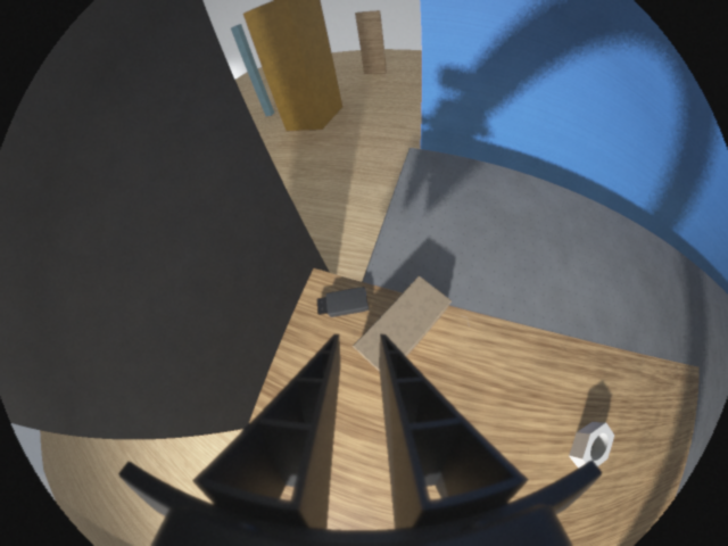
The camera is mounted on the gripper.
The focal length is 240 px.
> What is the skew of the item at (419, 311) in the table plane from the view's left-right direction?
Approx. 46 deg
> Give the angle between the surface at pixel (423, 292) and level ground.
Approx. 0 deg
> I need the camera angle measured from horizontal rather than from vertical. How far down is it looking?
Approx. 63 deg
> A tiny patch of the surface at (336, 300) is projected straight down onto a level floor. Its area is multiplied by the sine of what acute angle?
Approx. 90 deg
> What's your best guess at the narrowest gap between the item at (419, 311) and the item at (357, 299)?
Approx. 1.6 centimeters
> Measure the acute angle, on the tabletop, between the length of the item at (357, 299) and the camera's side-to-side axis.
Approx. 9 deg
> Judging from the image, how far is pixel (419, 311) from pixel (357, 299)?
Approx. 5.1 centimeters
